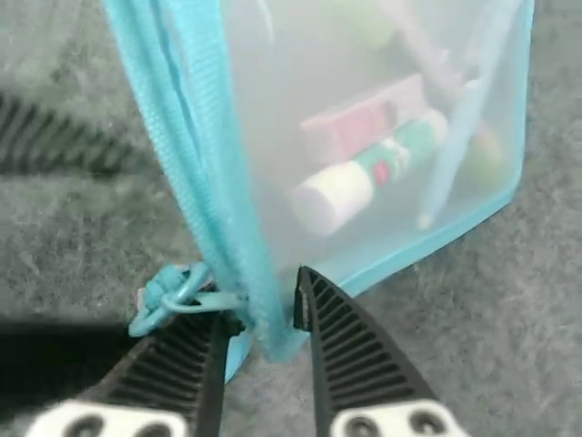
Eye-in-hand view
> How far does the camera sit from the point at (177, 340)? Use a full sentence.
The point at (177, 340) is at a depth of 96 mm.
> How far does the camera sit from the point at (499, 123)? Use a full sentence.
The point at (499, 123) is at a depth of 241 mm.
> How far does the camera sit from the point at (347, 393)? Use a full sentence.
The point at (347, 393) is at a depth of 84 mm.
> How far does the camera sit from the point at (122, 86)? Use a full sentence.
The point at (122, 86) is at a depth of 209 mm.
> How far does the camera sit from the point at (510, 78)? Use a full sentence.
The point at (510, 78) is at a depth of 250 mm.
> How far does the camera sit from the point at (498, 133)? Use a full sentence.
The point at (498, 133) is at a depth of 239 mm.
